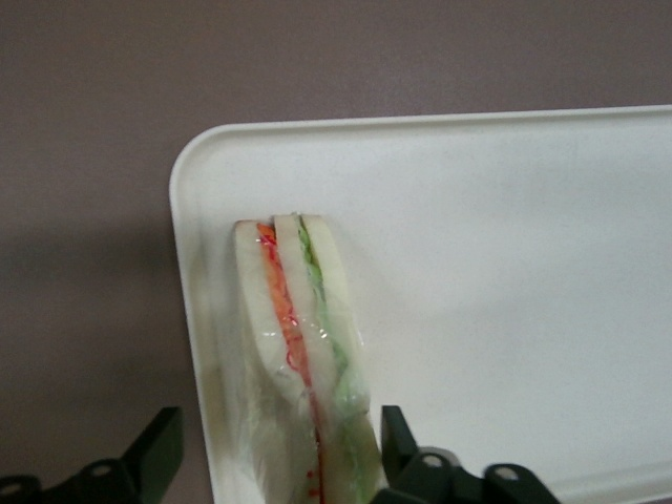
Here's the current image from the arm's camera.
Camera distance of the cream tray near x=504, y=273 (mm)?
Roughly 251 mm
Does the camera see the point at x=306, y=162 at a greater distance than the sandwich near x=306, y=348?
Yes
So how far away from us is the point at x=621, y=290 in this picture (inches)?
Roughly 10.5 in
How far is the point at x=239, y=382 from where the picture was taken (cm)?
Roughly 23.1 cm
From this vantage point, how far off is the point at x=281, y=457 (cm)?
Roughly 15.6 cm
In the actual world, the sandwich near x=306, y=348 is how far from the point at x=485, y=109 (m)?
Roughly 0.171 m
